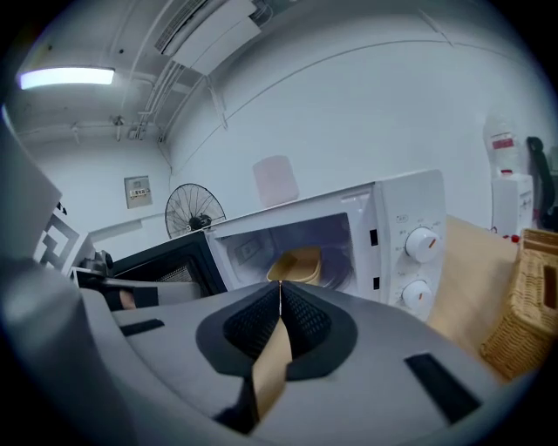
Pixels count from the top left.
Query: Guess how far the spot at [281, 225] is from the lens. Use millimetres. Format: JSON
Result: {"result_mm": 213}
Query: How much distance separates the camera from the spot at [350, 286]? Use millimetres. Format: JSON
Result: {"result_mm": 249}
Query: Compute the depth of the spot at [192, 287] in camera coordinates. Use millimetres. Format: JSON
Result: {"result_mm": 118}
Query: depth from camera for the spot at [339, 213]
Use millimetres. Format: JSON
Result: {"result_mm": 178}
